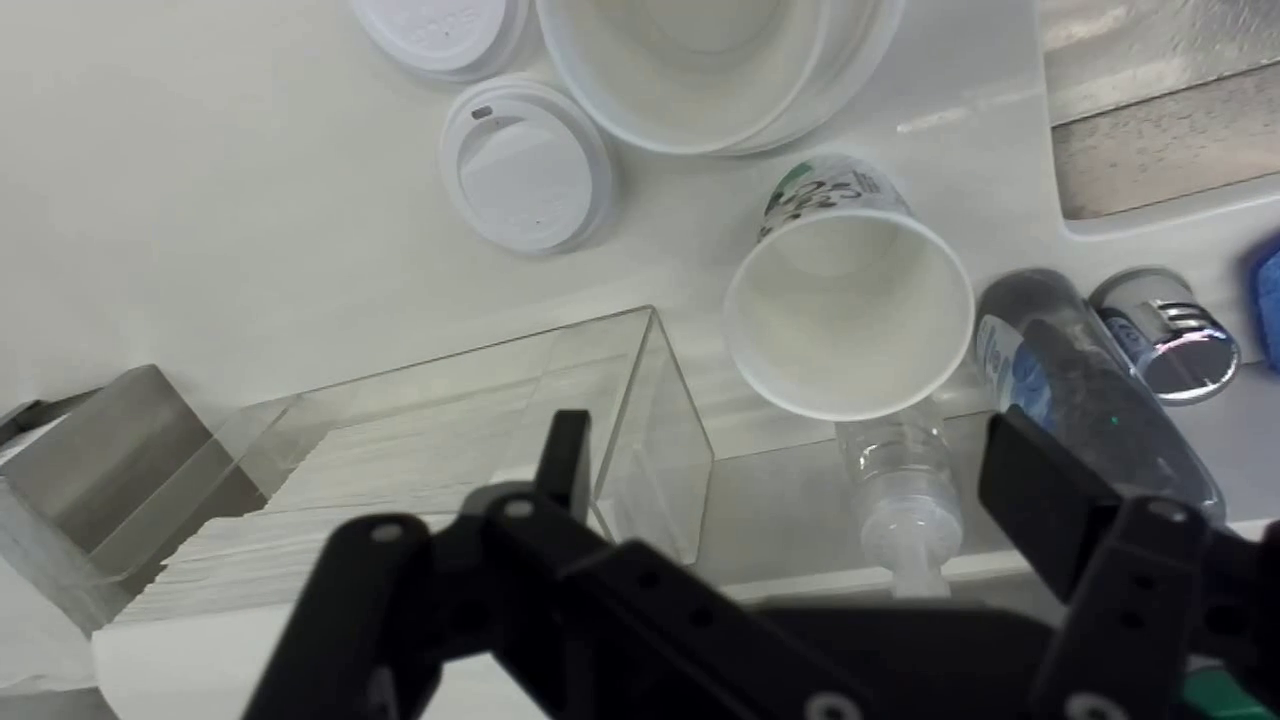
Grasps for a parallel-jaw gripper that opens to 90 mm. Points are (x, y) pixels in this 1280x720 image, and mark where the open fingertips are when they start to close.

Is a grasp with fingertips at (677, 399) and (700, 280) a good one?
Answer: No

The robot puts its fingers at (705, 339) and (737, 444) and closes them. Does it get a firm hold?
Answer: No

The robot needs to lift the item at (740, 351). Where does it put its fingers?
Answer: [[762, 142], [811, 260]]

